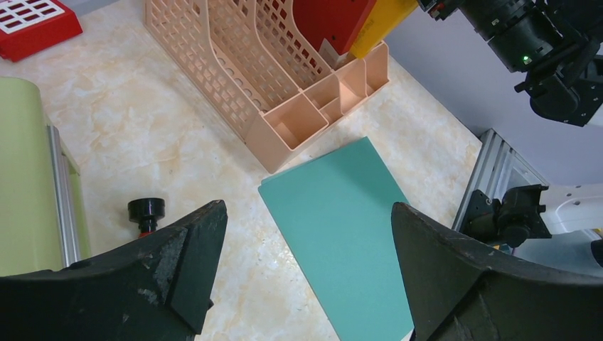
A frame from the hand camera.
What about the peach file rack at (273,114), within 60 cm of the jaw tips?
yes
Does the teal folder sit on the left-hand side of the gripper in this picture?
no
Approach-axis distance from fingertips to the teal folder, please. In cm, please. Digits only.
21.2
